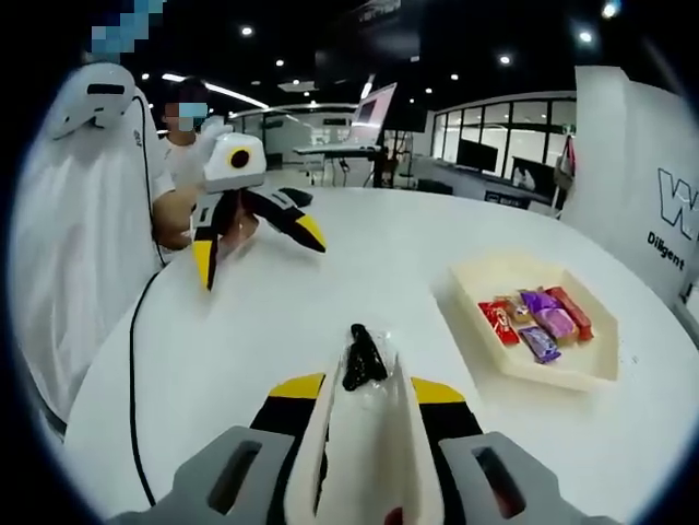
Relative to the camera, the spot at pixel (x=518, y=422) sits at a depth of 4.1 inches.
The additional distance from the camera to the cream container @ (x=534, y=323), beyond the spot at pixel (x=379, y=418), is 2.3 inches.
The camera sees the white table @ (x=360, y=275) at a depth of 10.0 inches.
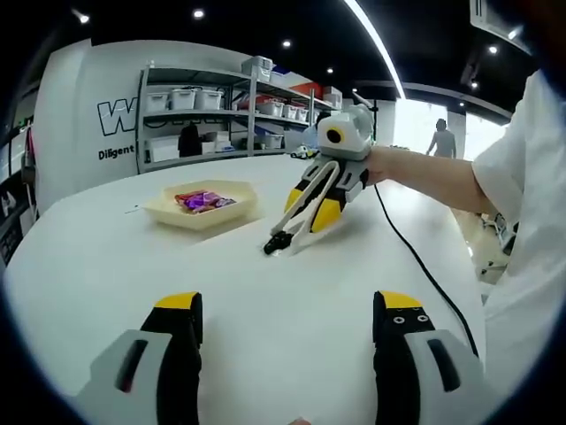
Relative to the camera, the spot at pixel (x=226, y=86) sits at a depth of 96.3 inches.
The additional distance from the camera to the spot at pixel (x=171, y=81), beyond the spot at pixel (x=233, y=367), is 64.1 inches.
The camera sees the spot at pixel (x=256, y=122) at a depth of 119.1 inches.
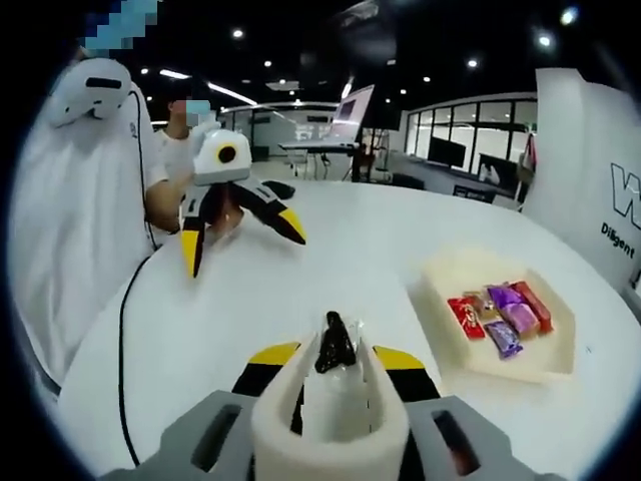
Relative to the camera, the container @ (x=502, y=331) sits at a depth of 5.5 inches.
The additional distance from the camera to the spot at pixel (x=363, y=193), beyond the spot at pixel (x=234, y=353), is 17.3 inches.
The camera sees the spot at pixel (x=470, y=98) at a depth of 119.4 inches.
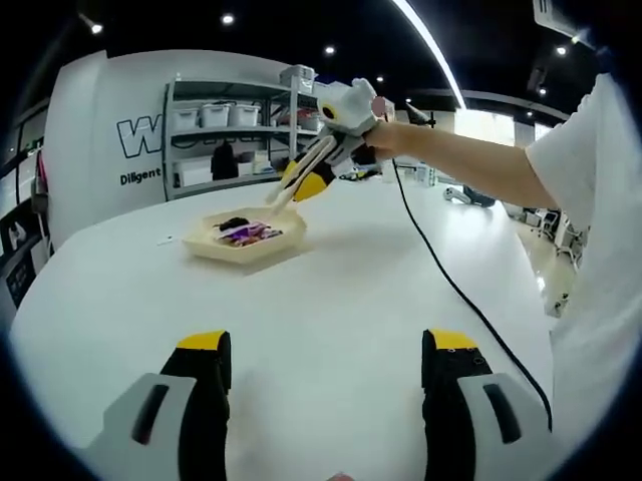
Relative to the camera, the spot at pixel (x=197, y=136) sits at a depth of 69.7 inches.
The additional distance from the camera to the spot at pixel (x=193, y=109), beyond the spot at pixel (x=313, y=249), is 46.6 inches.
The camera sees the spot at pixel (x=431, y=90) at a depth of 145.4 inches.
